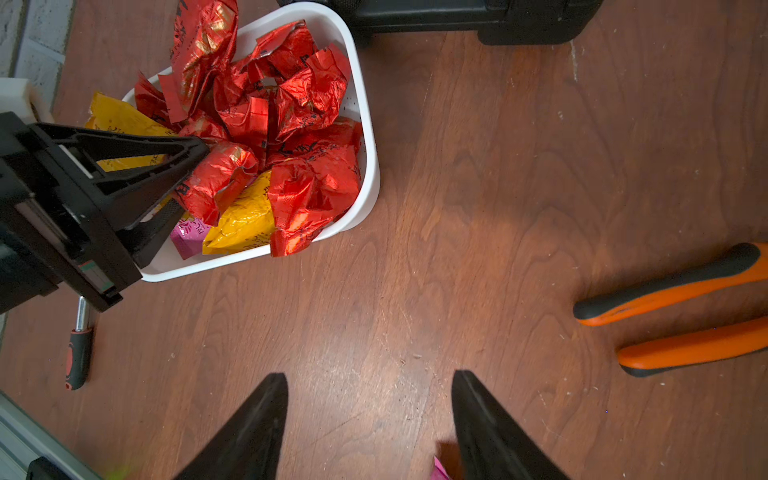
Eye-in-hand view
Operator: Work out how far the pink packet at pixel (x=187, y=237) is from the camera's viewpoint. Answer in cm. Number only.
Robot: 25.9
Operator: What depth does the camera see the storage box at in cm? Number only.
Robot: 17.3
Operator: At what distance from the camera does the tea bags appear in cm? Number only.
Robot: 20.3
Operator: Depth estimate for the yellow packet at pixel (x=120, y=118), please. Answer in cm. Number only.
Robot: 20.5
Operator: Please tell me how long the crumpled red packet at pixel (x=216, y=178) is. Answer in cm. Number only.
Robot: 6.0
